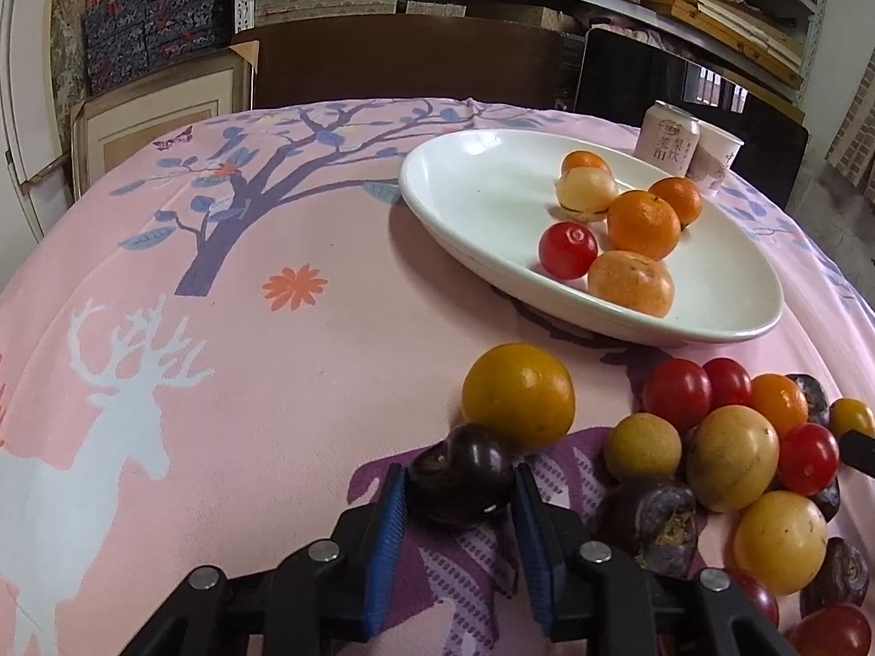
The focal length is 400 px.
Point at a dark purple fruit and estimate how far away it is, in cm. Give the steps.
Location: (460, 481)
Endpoints: (433, 447), (488, 519)
Size in pixels = √((488 − 433)² + (519 − 447)²) = 91 px
True size ≈ 2.6 cm
Distance = focal length × true size / size in pixels = 400 × 2.6 / 91 = 11.4 cm
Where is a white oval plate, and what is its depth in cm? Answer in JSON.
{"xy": [464, 209], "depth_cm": 23.5}
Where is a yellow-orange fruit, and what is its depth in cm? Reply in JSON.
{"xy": [520, 393], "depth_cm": 12.0}
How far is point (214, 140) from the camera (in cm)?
32.5
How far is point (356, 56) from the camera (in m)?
0.762
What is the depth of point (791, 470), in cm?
10.9
